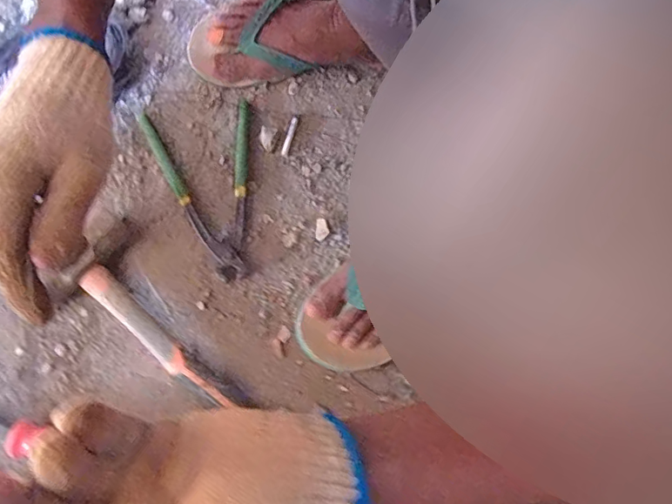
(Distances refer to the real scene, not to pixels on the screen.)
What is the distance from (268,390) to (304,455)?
0.962 ft

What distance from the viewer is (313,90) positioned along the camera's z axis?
24.87 inches

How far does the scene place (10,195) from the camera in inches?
10.16

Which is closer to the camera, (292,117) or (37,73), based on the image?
(37,73)

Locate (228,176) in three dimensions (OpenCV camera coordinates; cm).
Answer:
(-13.1, -8.9, 58.0)

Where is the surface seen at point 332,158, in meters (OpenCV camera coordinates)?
(-0.009, -0.112, 0.613)

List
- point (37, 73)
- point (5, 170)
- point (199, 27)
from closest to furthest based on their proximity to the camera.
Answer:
1. point (5, 170)
2. point (37, 73)
3. point (199, 27)

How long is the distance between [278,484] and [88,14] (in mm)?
303

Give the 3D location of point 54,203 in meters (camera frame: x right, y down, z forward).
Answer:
(-0.164, -0.028, 0.272)

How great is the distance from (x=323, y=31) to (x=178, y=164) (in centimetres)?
22.7

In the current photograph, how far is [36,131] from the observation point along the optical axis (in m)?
0.27

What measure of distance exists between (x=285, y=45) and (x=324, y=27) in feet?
0.16

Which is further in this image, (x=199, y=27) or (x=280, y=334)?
(x=199, y=27)

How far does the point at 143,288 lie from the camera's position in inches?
20.61

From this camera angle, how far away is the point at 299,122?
24.08 inches

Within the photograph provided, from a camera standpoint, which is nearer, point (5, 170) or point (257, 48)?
point (5, 170)

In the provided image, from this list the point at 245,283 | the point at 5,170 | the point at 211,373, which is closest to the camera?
the point at 5,170

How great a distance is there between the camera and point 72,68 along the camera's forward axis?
29.4cm

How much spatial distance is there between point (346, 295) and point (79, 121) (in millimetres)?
318

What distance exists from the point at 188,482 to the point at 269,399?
11.61 inches

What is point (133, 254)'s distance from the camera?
52.9 centimetres

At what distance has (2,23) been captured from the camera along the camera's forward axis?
0.58m

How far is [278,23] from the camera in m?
0.59
